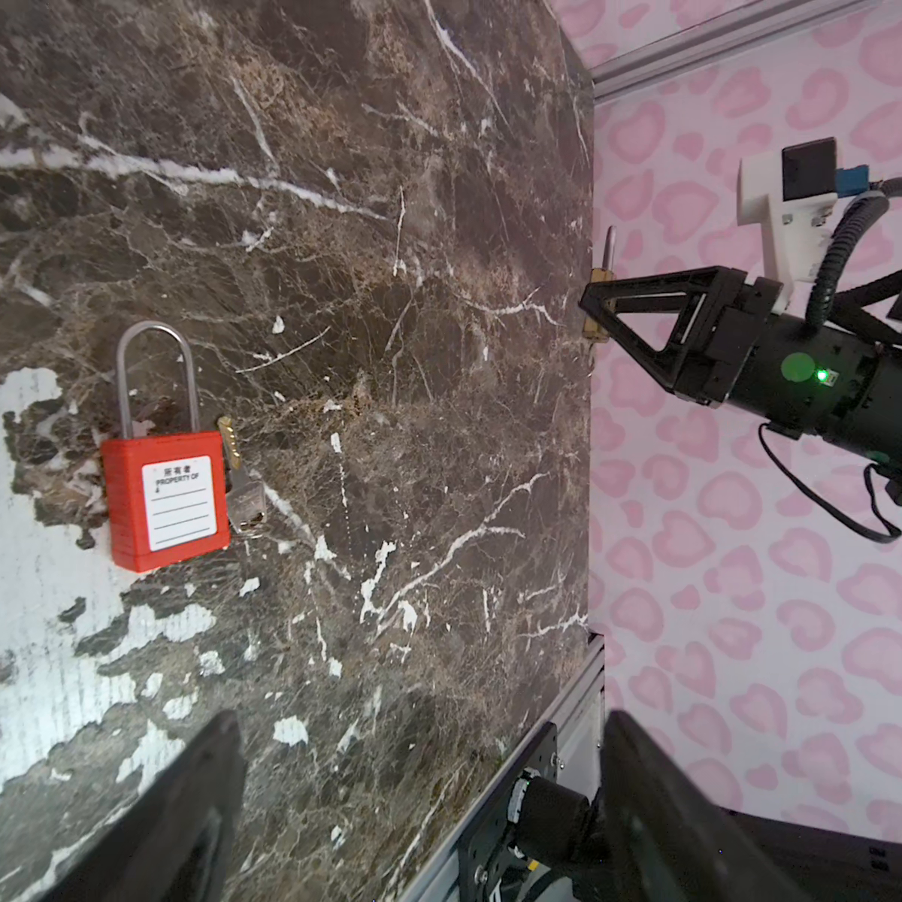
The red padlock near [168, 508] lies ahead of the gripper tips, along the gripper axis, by 3.9 in.
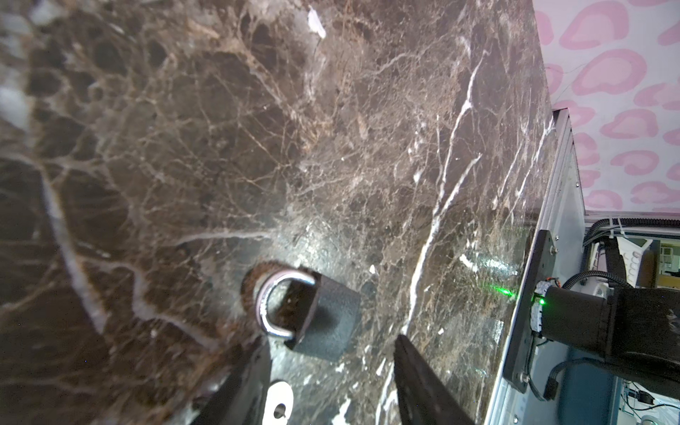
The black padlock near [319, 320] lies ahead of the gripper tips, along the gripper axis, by 0.5 in.
